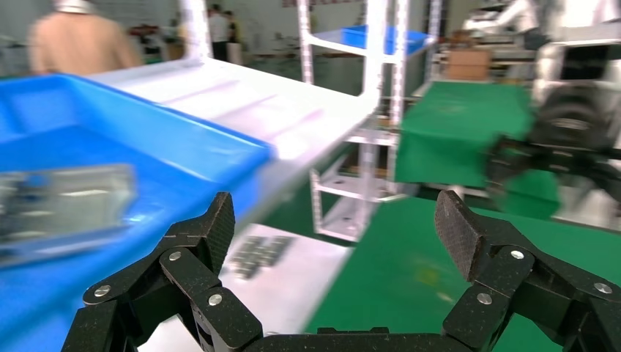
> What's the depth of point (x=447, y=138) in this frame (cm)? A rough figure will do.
135 cm.
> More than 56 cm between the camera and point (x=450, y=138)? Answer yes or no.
Yes.
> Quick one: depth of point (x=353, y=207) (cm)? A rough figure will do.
233 cm.
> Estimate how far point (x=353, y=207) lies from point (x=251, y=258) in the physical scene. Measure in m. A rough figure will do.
1.53 m.
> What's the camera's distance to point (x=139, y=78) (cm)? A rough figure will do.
64 cm.
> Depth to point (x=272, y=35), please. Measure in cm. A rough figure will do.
620 cm.
